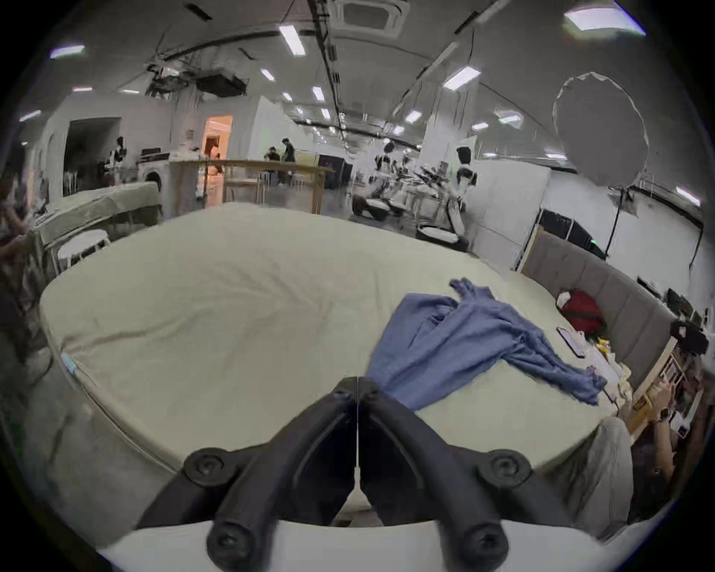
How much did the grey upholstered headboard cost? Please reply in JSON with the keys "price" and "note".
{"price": null, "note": "The photo doesn't show what the headboard cost, so I can't tell."}
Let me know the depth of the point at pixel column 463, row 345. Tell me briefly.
Roughly 35.7 centimeters.
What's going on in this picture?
A black gripper points toward a bed with a crumpled blue garment on it, in a large workshop-like room with people and equipment in the background.
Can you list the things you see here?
A bed with a pale sheet, a blue garment, a grey headboard, a dark red item, a white stool, a wooden table, ceiling lights, robot-like machines, people and a black gripper.
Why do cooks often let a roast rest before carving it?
So it keeps more of its juices.
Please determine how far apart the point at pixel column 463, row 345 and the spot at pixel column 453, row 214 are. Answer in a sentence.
It comes to 262.4 centimeters.
